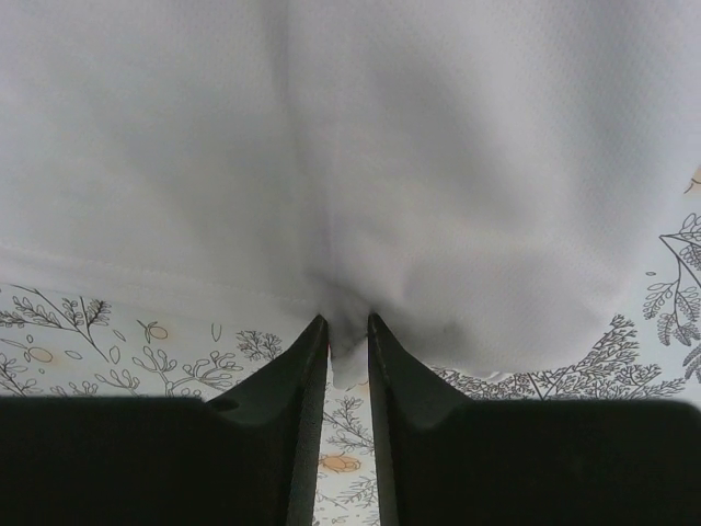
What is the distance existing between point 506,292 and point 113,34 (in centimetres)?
12.3

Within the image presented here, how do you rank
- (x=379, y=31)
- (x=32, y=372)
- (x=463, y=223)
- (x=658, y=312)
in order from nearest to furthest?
1. (x=379, y=31)
2. (x=463, y=223)
3. (x=658, y=312)
4. (x=32, y=372)

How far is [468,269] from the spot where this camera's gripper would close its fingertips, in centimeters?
4.6

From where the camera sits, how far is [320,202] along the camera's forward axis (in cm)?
11.9

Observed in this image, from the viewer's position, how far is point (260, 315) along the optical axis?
0.499ft

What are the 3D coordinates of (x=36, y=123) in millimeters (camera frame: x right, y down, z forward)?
(-81, -37, 110)

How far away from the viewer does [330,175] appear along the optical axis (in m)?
0.11

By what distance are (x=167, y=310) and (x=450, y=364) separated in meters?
0.10

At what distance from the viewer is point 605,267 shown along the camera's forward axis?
4.98 inches

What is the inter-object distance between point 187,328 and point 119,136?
0.07 metres

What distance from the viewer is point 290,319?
0.15 m

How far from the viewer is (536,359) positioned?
14.6 cm

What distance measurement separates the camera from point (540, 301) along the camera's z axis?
13.2 cm

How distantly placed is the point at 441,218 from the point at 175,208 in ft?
0.25

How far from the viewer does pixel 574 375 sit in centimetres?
16.8

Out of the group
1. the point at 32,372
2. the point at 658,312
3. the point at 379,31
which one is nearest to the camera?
the point at 379,31

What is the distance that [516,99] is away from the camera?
9.8 cm

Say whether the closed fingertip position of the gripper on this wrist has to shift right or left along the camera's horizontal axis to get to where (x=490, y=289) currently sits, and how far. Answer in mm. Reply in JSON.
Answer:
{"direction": "right", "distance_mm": 44}

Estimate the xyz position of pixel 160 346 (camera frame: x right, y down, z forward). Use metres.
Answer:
(-0.074, 0.030, 0.165)

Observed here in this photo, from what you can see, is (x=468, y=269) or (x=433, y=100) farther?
(x=468, y=269)

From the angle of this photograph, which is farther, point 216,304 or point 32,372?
point 32,372

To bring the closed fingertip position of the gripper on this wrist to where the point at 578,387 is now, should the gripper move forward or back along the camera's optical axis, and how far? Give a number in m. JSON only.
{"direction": "forward", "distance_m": 0.024}

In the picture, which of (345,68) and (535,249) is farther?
(535,249)

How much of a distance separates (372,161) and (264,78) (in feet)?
0.11

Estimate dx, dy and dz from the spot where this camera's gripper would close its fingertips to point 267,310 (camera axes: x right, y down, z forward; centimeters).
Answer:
(-2.8, -0.4, 0.1)

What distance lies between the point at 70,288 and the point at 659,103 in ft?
0.59

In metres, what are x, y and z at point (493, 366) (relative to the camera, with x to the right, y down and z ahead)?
(0.050, 0.035, 0.150)
